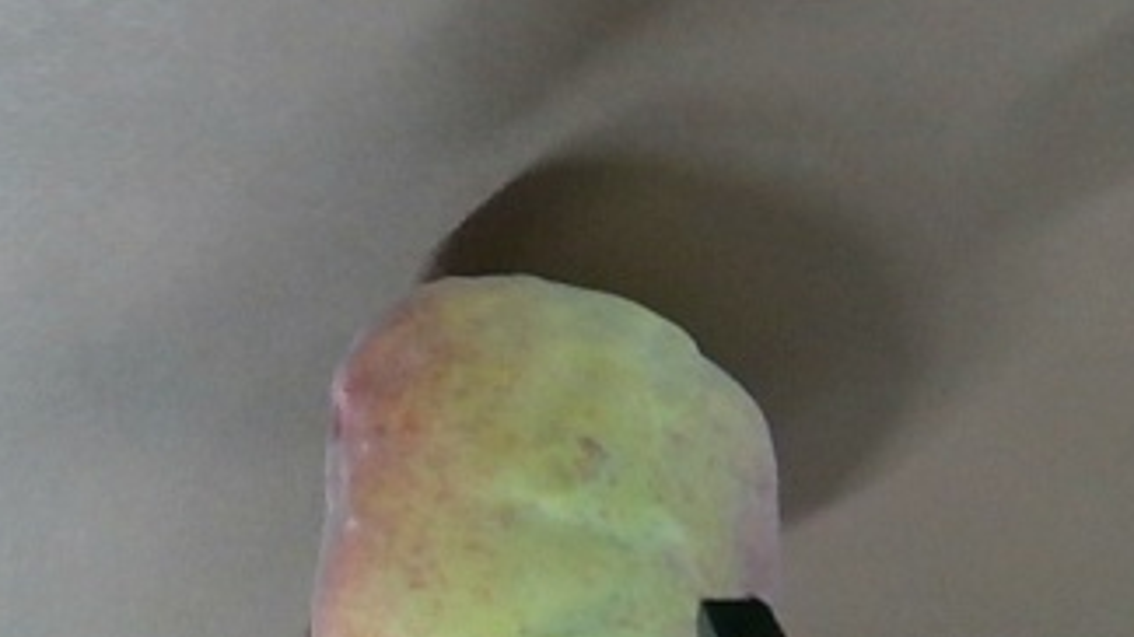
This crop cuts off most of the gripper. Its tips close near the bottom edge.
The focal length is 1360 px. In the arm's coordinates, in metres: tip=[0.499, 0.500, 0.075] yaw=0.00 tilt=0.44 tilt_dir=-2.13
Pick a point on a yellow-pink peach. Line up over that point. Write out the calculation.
Yellow-pink peach: at (540, 596)
Going straight down, the gripper lands at: (338, 528)
Offset right in the picture: about 0.028 m
Offset up in the picture: about 0.000 m
Picture right, in the arm's axes = (cos(yaw), sin(yaw)) = (cos(0.00), sin(0.00)) = (1.000, 0.000)
Picture up, in the arm's axes = (-sin(yaw), cos(yaw)) = (0.000, 1.000)
Move = offset right * picture right + offset up * picture up = 0.028 * (1.000, 0.000) + 0.000 * (0.000, 1.000) = (0.028, 0.000) m
Goal = tip + move = (0.499, 0.500) + (0.028, 0.000) = (0.527, 0.500) m
Length of the move = sqrt(0.028^2 + 0.000^2) = 0.028 m
Lined up before the move (within 0.02 m)? 0.028 >= 0.02, so no
